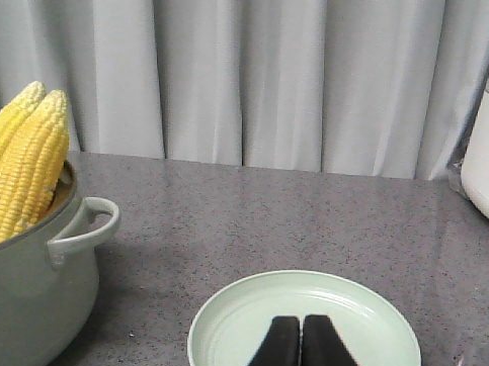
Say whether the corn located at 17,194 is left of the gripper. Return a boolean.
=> True
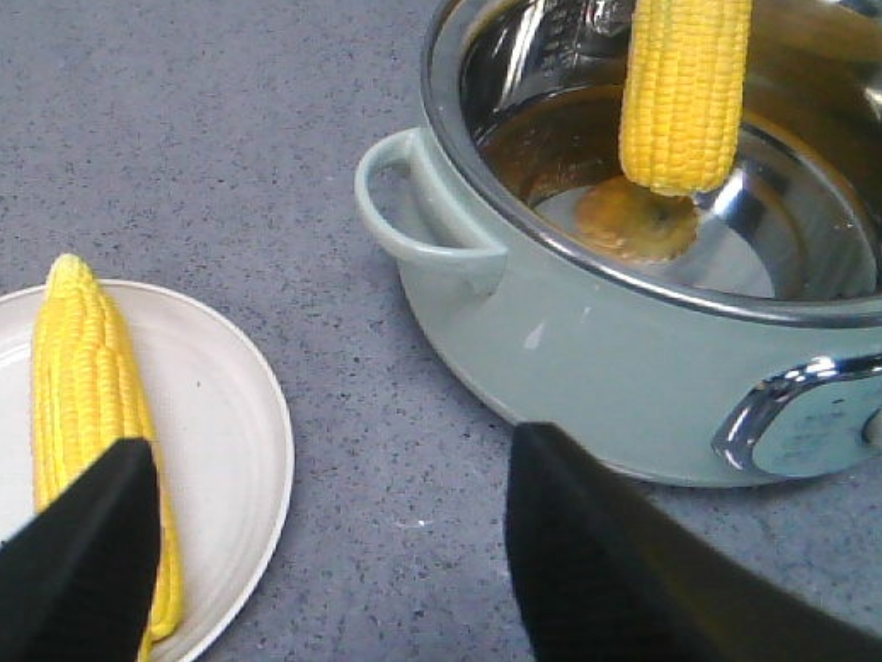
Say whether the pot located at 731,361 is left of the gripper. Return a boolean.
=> False
